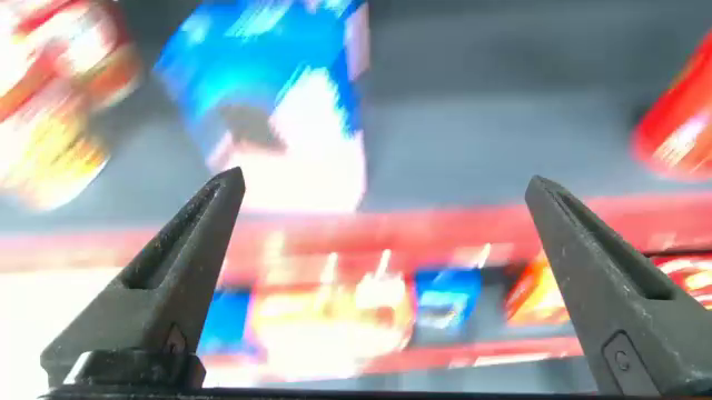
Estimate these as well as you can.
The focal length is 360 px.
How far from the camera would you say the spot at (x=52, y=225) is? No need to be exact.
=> Roughly 0.31m from the viewpoint.
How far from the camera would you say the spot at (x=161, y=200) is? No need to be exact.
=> Roughly 0.32m from the viewpoint.
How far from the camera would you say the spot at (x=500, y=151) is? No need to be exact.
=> Roughly 0.31m from the viewpoint.
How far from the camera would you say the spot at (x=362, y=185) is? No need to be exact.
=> Roughly 0.30m from the viewpoint.
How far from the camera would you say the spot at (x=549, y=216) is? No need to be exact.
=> Roughly 0.11m from the viewpoint.
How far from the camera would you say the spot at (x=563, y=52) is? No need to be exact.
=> Roughly 0.38m from the viewpoint.
